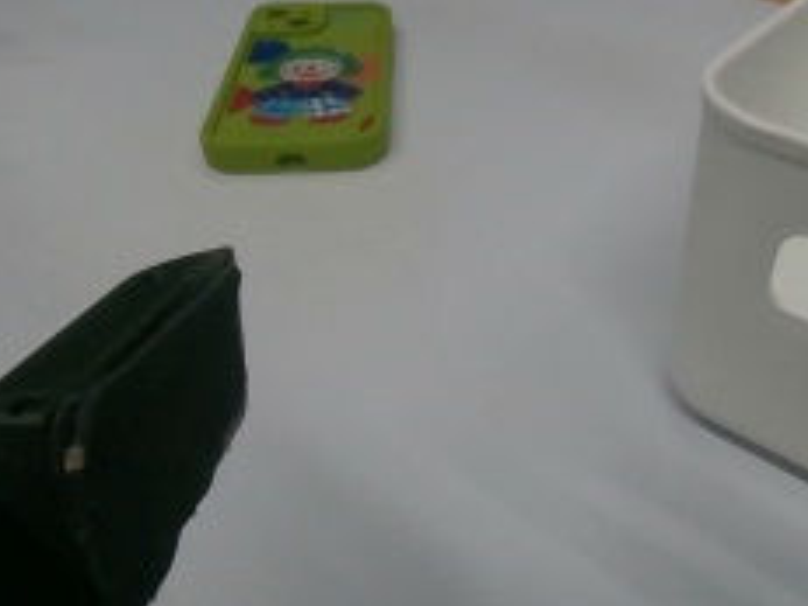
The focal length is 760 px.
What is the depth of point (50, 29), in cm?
41.7
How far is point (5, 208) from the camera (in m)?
0.29
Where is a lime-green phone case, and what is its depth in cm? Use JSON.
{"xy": [302, 103], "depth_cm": 32.8}
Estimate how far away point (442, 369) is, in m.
0.22
